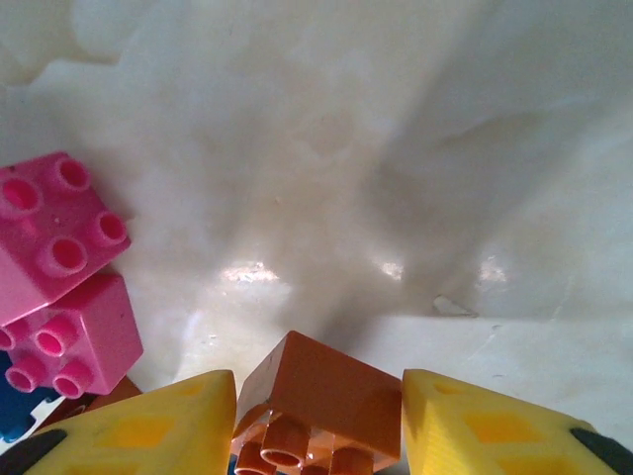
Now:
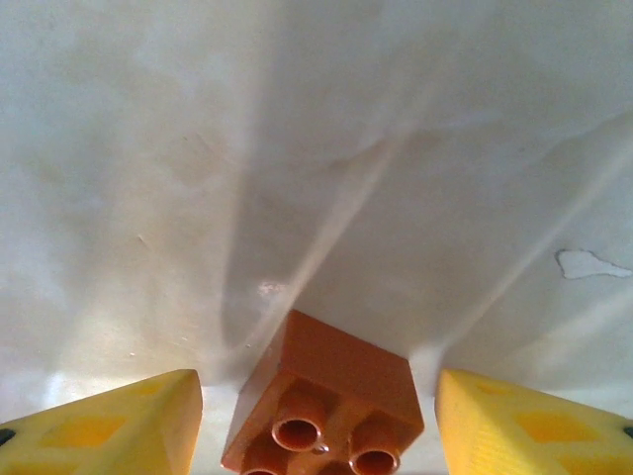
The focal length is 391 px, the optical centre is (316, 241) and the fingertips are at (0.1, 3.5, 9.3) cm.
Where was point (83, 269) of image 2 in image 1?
[228, 224]
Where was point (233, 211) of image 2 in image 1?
[356, 179]
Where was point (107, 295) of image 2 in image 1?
[244, 246]
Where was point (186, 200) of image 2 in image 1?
[318, 169]
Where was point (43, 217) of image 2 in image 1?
[204, 181]
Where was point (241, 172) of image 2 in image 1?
[367, 146]
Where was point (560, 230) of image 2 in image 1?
out of view
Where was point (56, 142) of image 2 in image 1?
[222, 122]
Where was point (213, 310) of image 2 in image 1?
[328, 263]
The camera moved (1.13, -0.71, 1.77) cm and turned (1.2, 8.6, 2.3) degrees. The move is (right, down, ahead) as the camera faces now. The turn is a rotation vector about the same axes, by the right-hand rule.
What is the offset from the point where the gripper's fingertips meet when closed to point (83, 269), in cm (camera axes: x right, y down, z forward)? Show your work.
Match in image 1: (228, 224)
Lens distortion: small
With the camera's turn undone = (228, 224) rotated by (-1.2, -8.6, -2.3) degrees = (163, 237)
Disparity in x = 163 - 83 = 80 px
Pixels from centre = 163 - 316 = -153 px
Depth = (focal length * move right - pixels from centre * move ahead) / disparity = (391 * 1.13 - (-153) * 1.77) / 80 = (441.83 - (-270.81)) / 80 = 712.64 / 80 = 8.9 cm
Right of the camera = (x - centre x) * depth / focal length = (83 - 316) * 8.9 / 391 = -5.3 cm
Down from the camera = (y - centre y) * depth / focal length = (269 - 241) * 8.9 / 391 = 0.6 cm
From the fingertips = (right, down, depth) - fingertips = (-5.3, 0.6, 8.9) - (0.1, 3.5, 9.3) = (-5.4, -2.9, -0.4) cm
Between the fingers? no
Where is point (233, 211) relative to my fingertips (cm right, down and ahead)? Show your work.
Match in image 1: (356, 179)
Lens distortion: small
With the camera's turn undone = (356, 179) rotated by (-1.2, -8.6, -2.3) degrees = (295, 187)
Disparity in x = 295 - 233 = 62 px
Pixels from centre = 295 - 316 = -21 px
Depth = (focal length * move right - pixels from centre * move ahead) / disparity = (391 * 1.13 - (-21) * 1.77) / 62 = (441.83 - (-37.17)) / 62 = 479 / 62 = 7.7 cm
Right of the camera = (x - centre x) * depth / focal length = (233 - 316) * 7.7 / 391 = -1.6 cm
Down from the camera = (y - centre y) * depth / focal length = (211 - 241) * 7.7 / 391 = -0.6 cm
From the fingertips = (right, down, depth) - fingertips = (-1.6, -0.6, 7.7) - (0.1, 3.5, 9.3) = (-1.7, -4.1, -1.6) cm
Between the fingers? no
